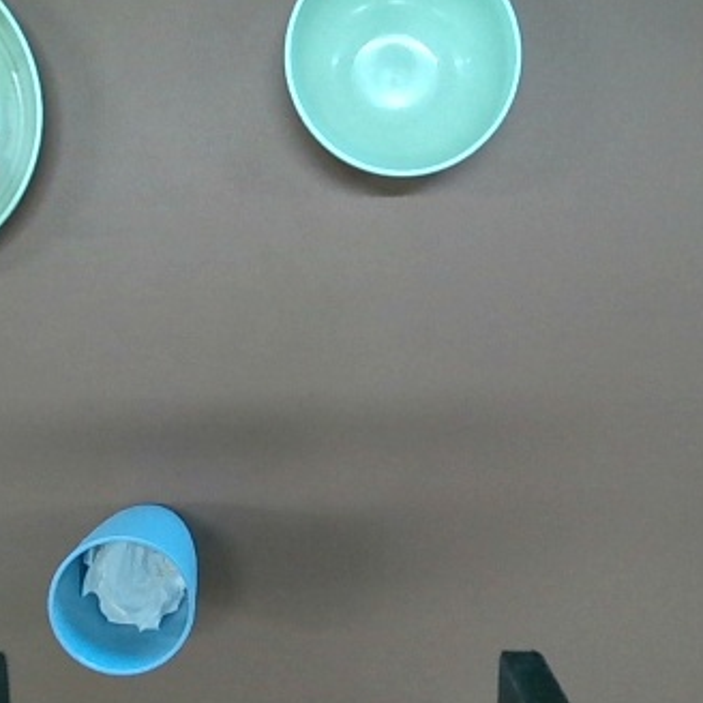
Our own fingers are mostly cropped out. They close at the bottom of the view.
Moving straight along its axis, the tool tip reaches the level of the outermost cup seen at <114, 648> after 30 centimeters.
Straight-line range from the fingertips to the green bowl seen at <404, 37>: 43 centimeters.
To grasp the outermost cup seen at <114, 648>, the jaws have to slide left.
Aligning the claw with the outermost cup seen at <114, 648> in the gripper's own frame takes 10 centimeters to the left and 13 centimeters down.
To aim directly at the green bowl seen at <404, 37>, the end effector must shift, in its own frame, up.
